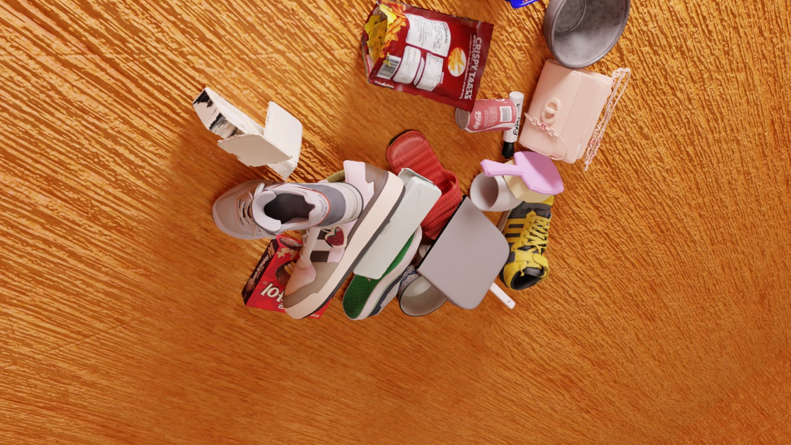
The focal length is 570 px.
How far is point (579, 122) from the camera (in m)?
0.968
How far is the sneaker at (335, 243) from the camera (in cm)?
89.9
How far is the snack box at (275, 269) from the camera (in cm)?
101.0
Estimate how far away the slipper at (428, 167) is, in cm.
100.0
